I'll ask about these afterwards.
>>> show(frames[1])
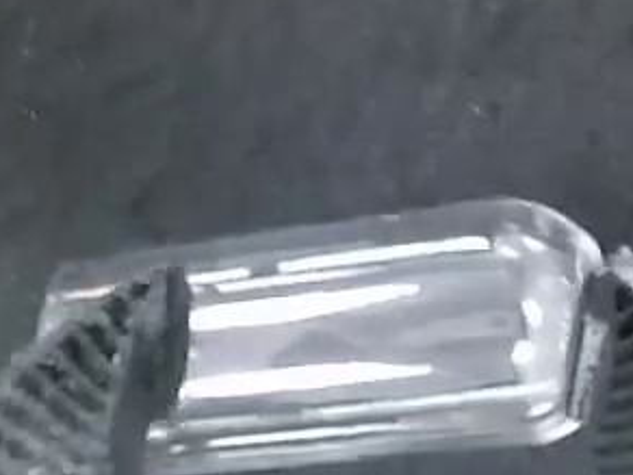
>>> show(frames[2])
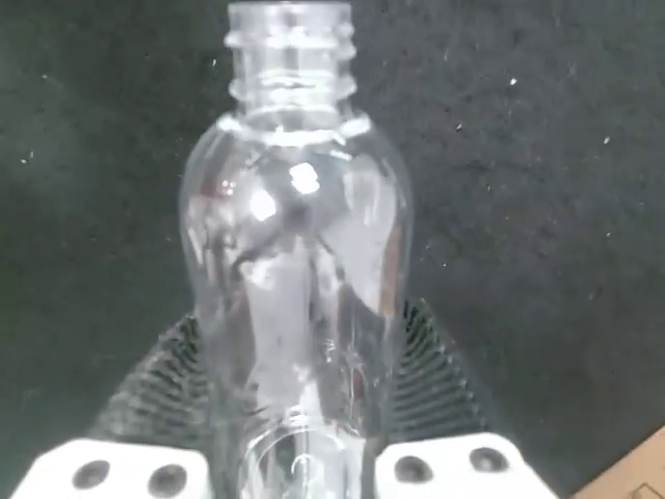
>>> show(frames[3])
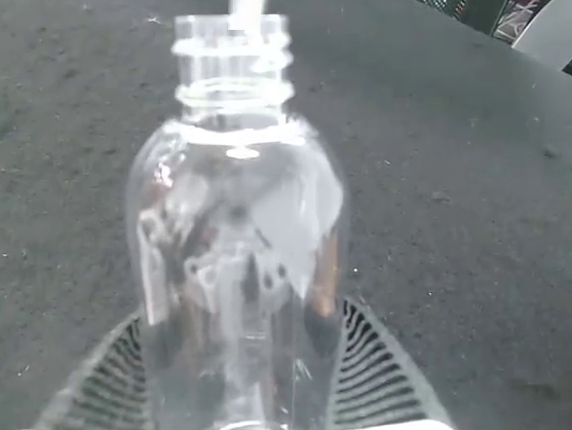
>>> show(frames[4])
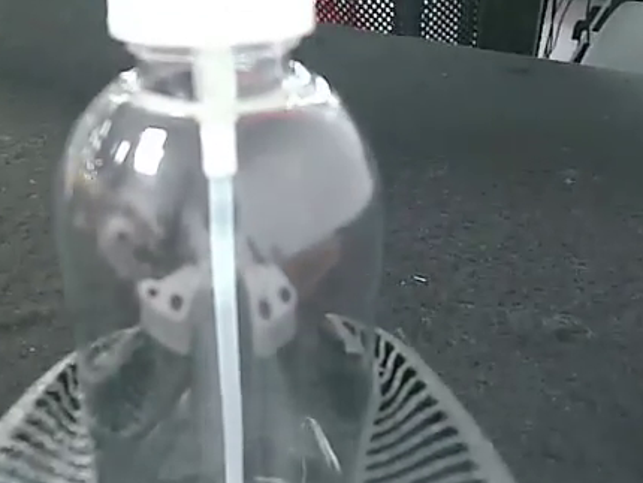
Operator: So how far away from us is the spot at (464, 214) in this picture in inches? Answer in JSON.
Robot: {"answer_in": 9.1}
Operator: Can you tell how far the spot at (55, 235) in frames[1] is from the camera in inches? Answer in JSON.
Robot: {"answer_in": 8.5}
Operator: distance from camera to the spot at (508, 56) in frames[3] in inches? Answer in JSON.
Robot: {"answer_in": 14.8}
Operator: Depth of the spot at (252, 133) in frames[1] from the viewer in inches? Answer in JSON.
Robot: {"answer_in": 8.1}
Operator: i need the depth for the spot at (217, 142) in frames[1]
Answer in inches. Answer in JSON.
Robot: {"answer_in": 8.1}
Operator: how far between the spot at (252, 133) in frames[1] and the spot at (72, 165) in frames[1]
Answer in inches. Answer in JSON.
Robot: {"answer_in": 1.7}
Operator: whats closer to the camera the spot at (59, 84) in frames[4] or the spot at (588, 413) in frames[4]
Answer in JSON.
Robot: {"answer": "spot at (588, 413) in frames[4]"}
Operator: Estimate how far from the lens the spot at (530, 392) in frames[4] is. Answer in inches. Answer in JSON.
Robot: {"answer_in": 6.9}
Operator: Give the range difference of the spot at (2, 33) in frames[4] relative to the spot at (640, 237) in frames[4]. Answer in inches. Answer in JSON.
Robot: {"answer_in": 5.6}
